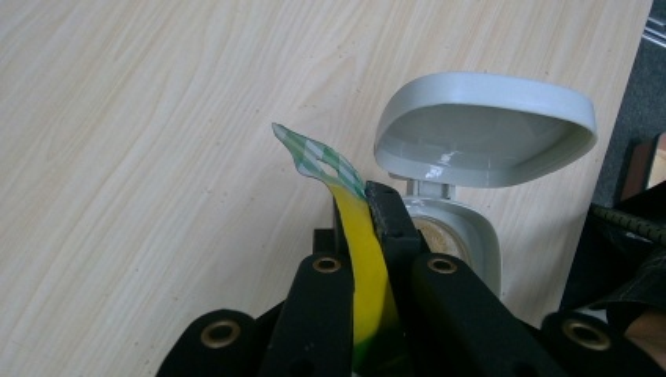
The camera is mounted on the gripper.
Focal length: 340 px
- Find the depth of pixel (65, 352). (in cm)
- 24.6cm
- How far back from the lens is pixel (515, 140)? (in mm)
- 137mm
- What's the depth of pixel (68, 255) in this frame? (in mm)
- 260mm
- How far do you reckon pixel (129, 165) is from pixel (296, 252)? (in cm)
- 15.4cm
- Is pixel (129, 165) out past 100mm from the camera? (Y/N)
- Y
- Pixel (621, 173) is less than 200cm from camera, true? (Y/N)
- Y
